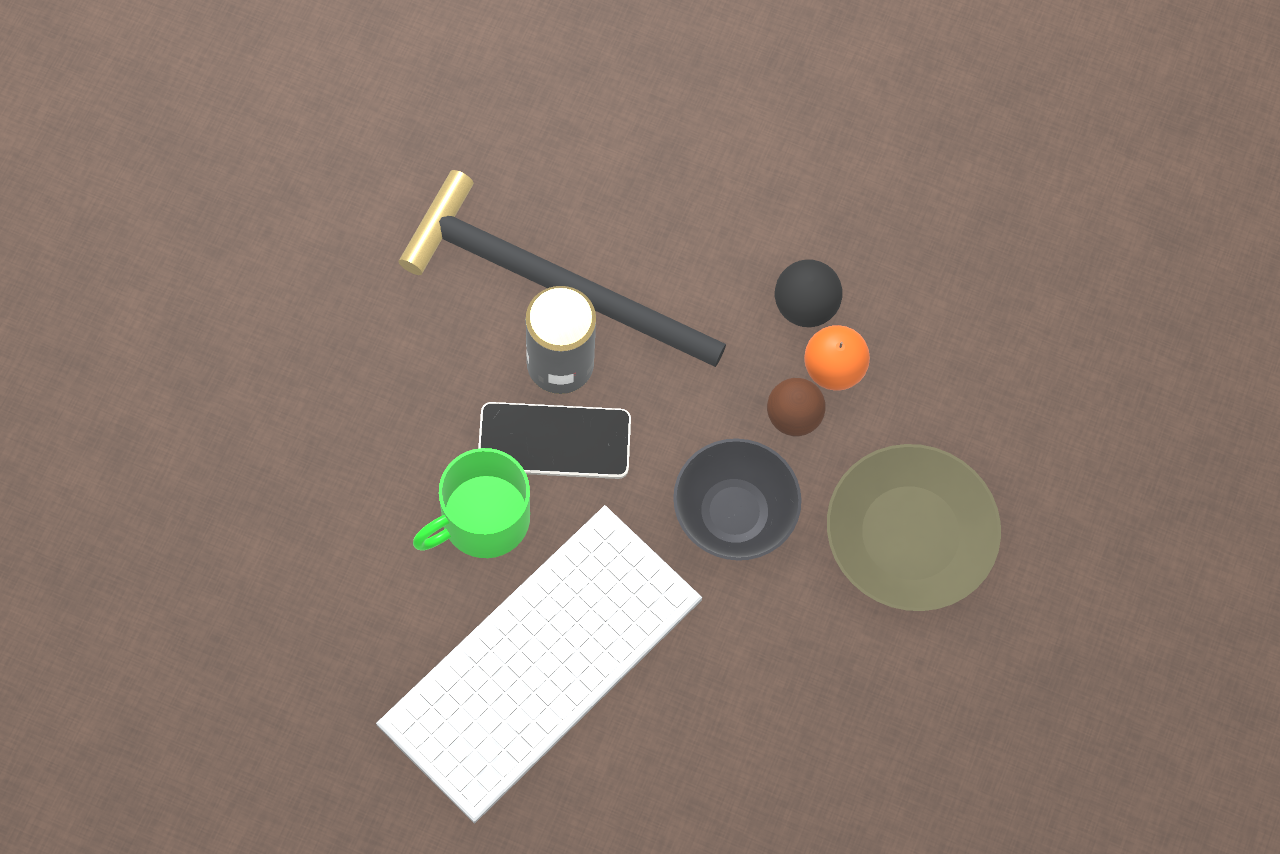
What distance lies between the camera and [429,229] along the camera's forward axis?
2.39 meters

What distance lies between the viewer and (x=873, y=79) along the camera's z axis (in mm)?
2496

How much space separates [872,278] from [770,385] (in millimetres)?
156

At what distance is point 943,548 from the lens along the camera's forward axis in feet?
7.62

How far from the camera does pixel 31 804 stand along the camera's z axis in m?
2.21

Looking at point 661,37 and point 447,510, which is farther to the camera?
point 661,37

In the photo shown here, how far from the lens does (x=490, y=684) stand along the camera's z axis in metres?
2.25

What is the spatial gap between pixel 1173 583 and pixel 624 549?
52.9cm

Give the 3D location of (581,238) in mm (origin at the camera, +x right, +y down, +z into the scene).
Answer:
(-59, -189, 2423)

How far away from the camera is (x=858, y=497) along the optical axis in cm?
232.9

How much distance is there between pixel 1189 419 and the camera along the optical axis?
238.0 cm

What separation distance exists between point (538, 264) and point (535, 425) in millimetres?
164

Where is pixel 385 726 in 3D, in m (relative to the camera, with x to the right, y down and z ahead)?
(-0.235, 0.277, 2.233)

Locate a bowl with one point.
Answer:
[737,499]

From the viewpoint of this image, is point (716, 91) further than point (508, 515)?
Yes

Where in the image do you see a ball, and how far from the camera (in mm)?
(808, 293), 2342 mm

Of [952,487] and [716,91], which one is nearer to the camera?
[952,487]

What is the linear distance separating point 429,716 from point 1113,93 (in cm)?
95.7

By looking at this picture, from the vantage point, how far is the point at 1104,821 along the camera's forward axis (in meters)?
2.24
